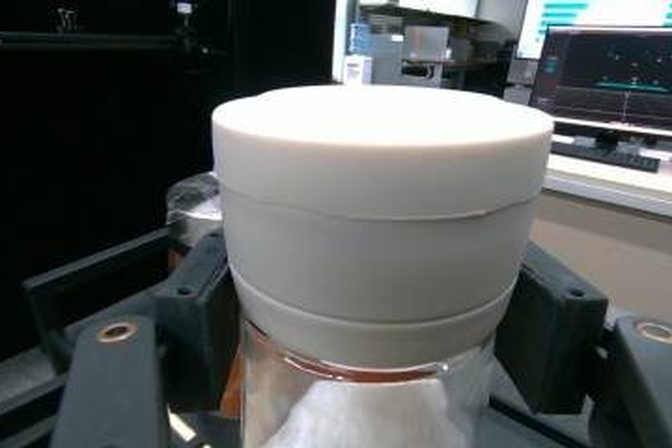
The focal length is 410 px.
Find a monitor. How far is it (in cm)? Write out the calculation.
Position in the image: (631, 77)
Edge pixels: (625, 27), (625, 137)
Span in the image = 137 - 27 = 110 px
Actual span ≈ 39.0 cm
Depth = focal length × actual span / span in the image = 410 × 39.0 / 110 = 145.4 cm
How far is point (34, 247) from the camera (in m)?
1.175
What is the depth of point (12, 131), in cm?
104.0
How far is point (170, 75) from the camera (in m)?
1.334
